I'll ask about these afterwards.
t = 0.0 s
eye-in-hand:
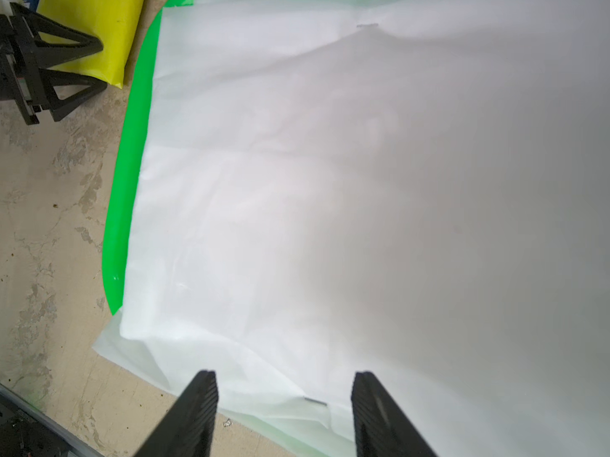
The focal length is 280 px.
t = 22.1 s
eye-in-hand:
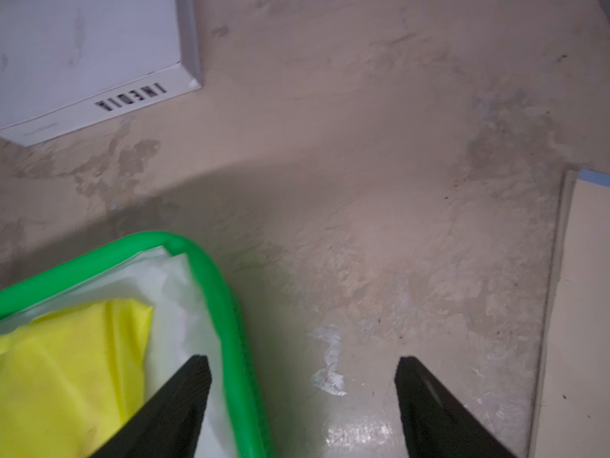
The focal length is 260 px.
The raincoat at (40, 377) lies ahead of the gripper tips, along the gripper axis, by 4.4 cm.
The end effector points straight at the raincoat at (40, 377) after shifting 17.1 cm left and 6.6 cm down.
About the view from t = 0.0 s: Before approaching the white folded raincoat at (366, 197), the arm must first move 3.8 cm right and 4.0 cm up.
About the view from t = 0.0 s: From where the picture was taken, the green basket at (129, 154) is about 21.8 cm away.
